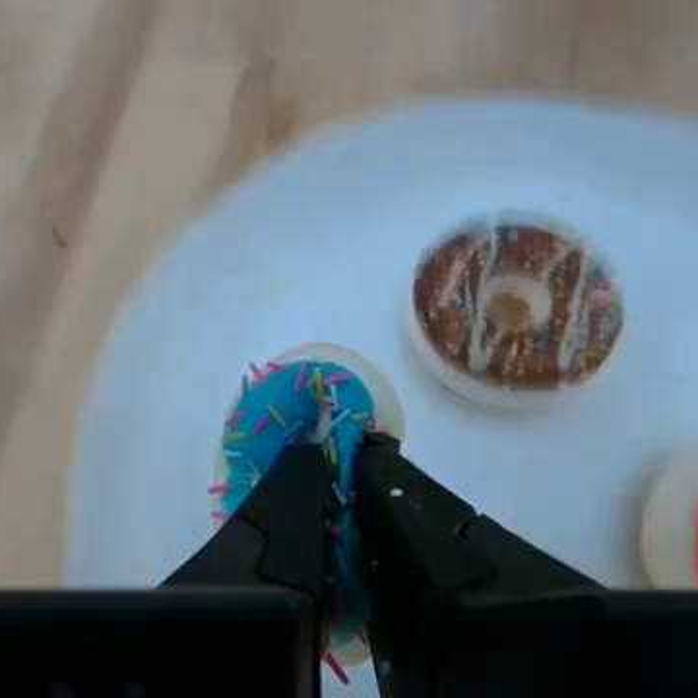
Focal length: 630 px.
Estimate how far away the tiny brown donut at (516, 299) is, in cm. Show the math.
Actual size: about 4.2 cm
Opposite edges: (411, 306), (622, 317)
Apparent size = sqrt((622 - 411)^2 + (317 - 306)^2) = 211 px
Depth = focal length * actual size / apparent size = 630 * 4.2 / 211 = 12.5 cm
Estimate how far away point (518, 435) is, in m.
0.129
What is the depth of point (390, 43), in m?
0.182
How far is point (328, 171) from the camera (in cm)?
14.1
